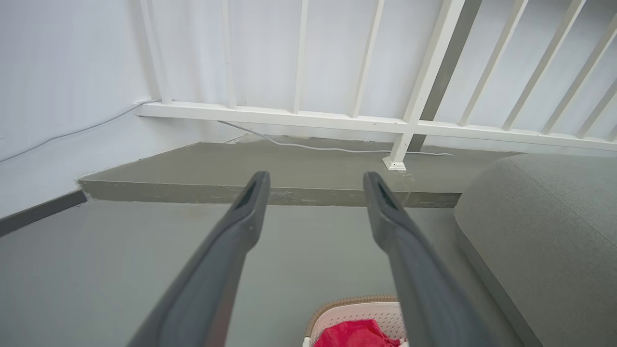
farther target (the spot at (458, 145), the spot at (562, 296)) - The spot at (458, 145).
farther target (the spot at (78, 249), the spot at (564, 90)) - The spot at (564, 90).
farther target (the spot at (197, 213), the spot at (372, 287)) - The spot at (197, 213).
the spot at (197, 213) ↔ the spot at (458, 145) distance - 114.4 cm.
